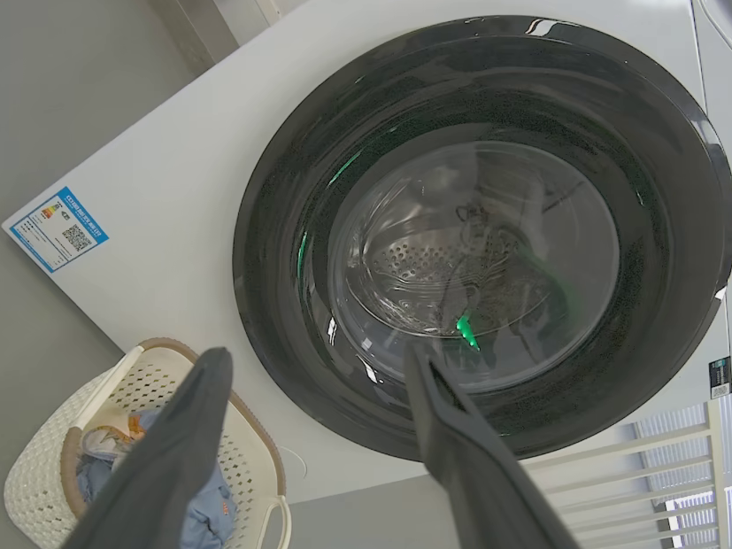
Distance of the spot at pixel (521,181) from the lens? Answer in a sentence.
The spot at pixel (521,181) is at a depth of 43.4 cm.
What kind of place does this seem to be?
It looks like an indoor laundry area with a plain grey floor.
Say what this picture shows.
A gripper is in front of a white front-loading washing machine with a round dark door, next to a basket of clothes.
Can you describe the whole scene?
A white washing machine with a closed, glossy dark round door fills much of the view, and it has a blue and white energy label near one corner. A cream basket with a tan rim holds some blue and other clothes beside it. Two dark gripper fingers reach in from the bottom edge, and white slatted bars are visible at the lower right.
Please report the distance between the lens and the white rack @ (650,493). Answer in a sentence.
As far as I can tell, the white rack @ (650,493) is 185.8 cm from the camera.
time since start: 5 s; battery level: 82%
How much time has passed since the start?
5 seconds have passed since the start.
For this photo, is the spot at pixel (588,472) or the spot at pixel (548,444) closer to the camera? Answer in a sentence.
Looking at the spot at pixel (588,472) and the spot at pixel (548,444), the camera sits closer to the spot at pixel (548,444).
